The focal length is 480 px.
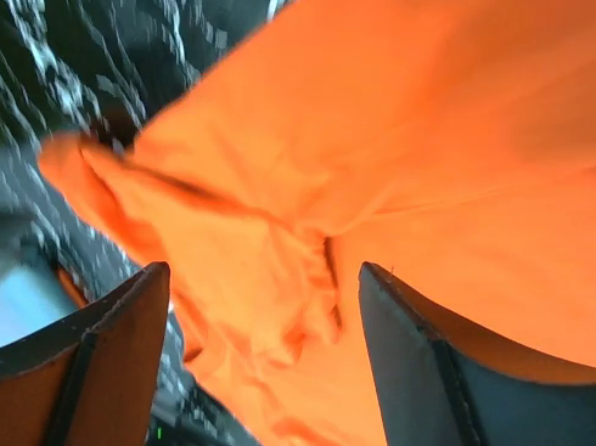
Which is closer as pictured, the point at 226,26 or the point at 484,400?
the point at 484,400

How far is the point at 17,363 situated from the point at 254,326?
22.8 cm

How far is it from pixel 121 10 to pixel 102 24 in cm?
2.3

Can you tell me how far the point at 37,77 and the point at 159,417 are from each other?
539 millimetres

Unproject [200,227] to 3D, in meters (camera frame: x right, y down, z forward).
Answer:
(-0.062, 0.003, 0.296)

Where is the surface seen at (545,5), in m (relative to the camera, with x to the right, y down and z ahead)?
(0.066, -0.058, 0.127)

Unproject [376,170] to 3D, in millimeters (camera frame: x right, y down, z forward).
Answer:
(30, -20, 186)

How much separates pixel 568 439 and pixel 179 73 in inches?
8.78

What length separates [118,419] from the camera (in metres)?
0.095

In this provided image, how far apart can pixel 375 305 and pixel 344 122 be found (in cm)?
8.3

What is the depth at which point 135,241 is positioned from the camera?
342mm

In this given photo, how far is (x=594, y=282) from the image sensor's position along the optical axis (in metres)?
0.169

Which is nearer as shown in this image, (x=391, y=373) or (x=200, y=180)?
(x=391, y=373)

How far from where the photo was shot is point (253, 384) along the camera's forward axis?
0.399 m

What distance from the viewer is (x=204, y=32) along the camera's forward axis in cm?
20.7

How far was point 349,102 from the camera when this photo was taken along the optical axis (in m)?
0.179

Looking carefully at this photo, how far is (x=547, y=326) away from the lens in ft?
0.627

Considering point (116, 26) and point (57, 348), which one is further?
point (116, 26)

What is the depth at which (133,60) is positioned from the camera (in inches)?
9.80

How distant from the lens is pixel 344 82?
17.6 cm

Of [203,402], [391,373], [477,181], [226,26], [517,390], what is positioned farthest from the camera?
[203,402]

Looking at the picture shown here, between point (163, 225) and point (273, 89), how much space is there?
0.160 m

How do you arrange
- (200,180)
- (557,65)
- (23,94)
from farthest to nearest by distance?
(23,94), (200,180), (557,65)
